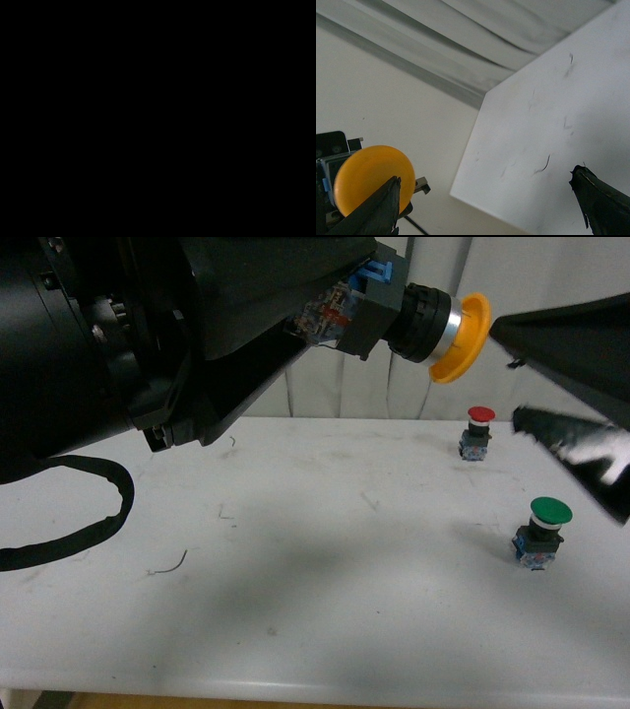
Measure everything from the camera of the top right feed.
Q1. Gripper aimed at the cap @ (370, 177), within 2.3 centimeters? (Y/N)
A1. N.

